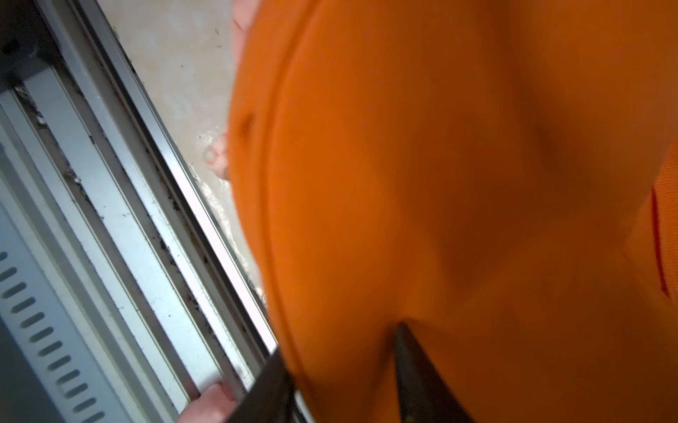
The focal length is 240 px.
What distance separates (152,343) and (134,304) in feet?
0.094

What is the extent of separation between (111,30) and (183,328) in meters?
0.192

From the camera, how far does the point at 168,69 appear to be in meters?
0.156

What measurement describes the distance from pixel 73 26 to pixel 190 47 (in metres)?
0.073

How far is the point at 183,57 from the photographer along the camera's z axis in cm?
15.6

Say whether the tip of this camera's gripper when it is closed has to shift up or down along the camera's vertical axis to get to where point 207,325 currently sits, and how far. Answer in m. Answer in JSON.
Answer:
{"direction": "down", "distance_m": 0.029}

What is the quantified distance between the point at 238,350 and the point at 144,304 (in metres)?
0.073

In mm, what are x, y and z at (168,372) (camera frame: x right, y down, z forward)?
(-121, 108, 167)

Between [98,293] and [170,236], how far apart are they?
0.060 meters

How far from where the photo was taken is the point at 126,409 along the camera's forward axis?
166 millimetres

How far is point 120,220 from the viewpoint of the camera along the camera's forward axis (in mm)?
161

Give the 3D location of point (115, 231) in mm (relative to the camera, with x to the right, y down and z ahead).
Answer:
(-154, 15, 161)

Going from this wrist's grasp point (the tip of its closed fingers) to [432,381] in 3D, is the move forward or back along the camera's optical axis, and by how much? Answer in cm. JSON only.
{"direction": "back", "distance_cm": 2.8}

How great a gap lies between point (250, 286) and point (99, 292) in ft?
0.328

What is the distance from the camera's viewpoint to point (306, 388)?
69mm

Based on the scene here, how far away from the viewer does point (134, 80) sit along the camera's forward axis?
0.160m

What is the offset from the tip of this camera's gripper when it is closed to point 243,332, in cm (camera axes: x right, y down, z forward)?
(-7.3, 3.5, 7.9)

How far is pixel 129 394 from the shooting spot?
166 mm

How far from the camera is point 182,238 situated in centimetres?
16.8

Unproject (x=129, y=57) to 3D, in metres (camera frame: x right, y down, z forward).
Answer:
(-0.139, -0.092, 0.155)

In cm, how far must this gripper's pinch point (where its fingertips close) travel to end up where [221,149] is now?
13.7

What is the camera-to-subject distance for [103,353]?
0.537ft
